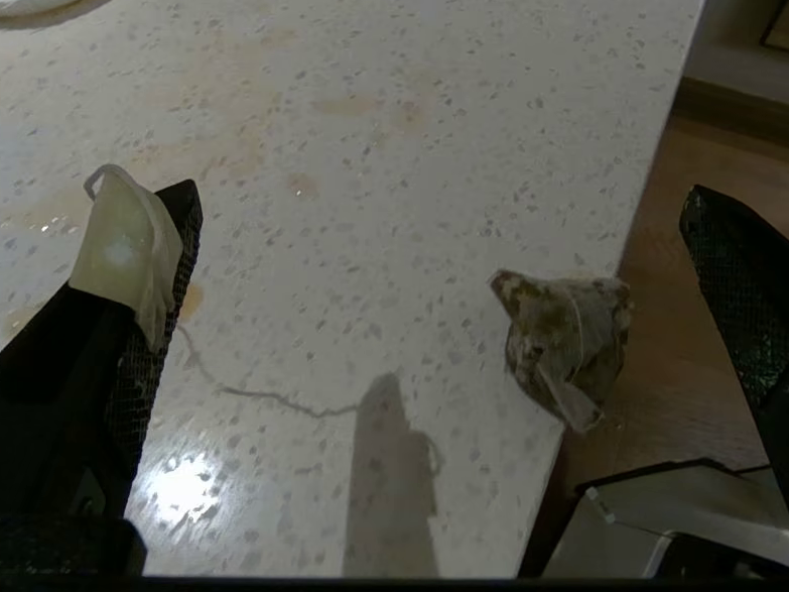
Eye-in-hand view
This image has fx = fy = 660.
**Distance of the wet brown tea bag from the lens?**
It's roughly 16.0 centimeters from the lens.

**To grasp the wet brown tea bag, what opening width is needed?**
Around 3.0 centimeters across.

